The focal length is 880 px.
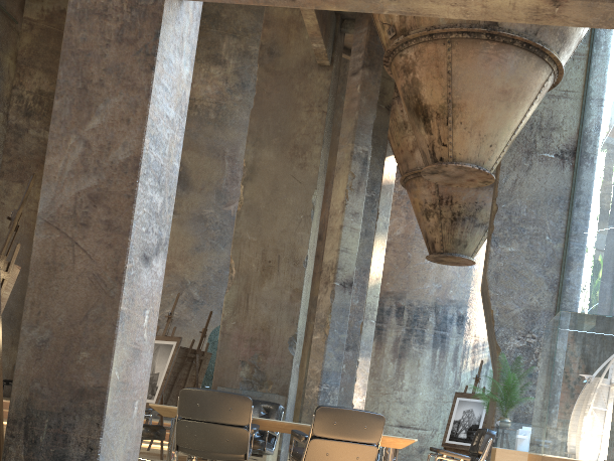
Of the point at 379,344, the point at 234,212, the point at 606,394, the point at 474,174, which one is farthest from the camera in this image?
the point at 606,394

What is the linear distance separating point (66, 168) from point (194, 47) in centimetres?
137

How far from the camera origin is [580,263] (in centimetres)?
2432

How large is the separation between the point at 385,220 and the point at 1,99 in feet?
31.9

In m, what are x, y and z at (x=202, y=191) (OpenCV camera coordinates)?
(-2.28, -0.82, 19.91)

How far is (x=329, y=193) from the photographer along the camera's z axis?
66.8 feet

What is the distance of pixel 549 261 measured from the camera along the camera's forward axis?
1142cm

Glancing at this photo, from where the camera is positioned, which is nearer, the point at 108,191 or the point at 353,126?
the point at 108,191

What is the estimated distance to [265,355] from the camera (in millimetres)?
12177

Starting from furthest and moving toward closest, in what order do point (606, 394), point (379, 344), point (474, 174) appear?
point (606, 394)
point (379, 344)
point (474, 174)

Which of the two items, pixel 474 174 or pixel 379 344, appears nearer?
pixel 474 174

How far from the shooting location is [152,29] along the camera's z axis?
570 centimetres

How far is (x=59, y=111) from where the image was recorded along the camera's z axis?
5679 mm

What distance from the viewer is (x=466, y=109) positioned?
9.67 m

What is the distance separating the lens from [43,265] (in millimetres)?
5468

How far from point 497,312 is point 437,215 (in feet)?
10.7

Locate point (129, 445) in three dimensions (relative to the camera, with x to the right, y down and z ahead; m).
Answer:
(-1.16, 1.39, 5.64)

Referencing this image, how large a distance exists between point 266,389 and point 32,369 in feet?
22.9

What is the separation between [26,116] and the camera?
836 inches

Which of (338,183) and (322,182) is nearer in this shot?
(338,183)

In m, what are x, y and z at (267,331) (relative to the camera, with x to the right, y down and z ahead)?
(-0.55, 1.39, 12.25)

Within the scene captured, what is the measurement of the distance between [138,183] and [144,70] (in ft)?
2.27

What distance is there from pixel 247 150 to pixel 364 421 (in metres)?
6.49
